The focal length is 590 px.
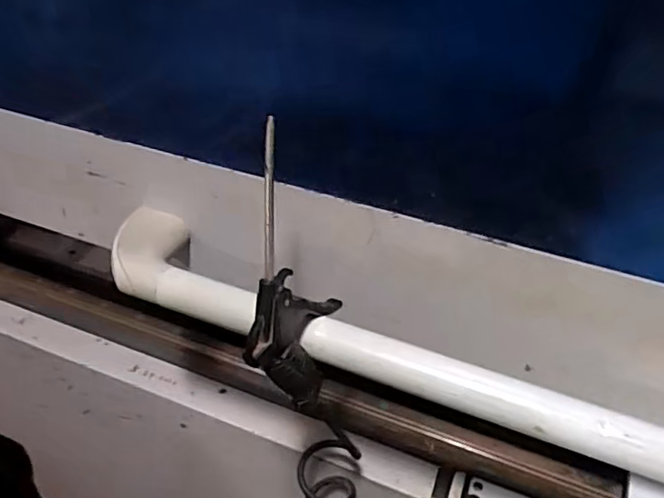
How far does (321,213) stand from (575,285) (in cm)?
19.2

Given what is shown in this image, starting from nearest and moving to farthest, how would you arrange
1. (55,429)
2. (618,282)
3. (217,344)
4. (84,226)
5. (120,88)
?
(618,282)
(120,88)
(84,226)
(217,344)
(55,429)

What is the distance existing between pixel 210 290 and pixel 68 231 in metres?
0.246

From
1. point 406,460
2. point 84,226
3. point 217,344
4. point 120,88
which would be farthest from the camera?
point 217,344

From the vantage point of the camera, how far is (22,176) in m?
0.608

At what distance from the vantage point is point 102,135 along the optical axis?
0.524 meters

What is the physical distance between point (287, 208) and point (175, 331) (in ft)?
1.347

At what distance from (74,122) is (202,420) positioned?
416 millimetres

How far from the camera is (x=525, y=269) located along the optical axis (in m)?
0.423

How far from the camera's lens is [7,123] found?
565mm

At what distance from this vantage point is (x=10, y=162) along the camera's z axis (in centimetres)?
60.1

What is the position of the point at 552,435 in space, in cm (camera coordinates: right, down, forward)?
(15.0, 12.6, 40.0)

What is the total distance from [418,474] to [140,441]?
46.1 cm

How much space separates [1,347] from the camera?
0.850 meters

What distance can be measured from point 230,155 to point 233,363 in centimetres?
39.8

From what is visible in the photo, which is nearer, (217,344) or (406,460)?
(406,460)

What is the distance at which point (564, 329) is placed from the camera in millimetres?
439

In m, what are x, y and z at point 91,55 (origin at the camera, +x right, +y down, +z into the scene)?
(-0.180, -0.145, 0.441)

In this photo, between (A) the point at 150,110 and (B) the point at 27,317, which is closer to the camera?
(A) the point at 150,110

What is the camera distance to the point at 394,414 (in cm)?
72.1

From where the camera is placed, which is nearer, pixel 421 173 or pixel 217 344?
pixel 421 173

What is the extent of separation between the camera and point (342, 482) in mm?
677

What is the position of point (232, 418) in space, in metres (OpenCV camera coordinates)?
(-0.126, 0.214, 0.741)
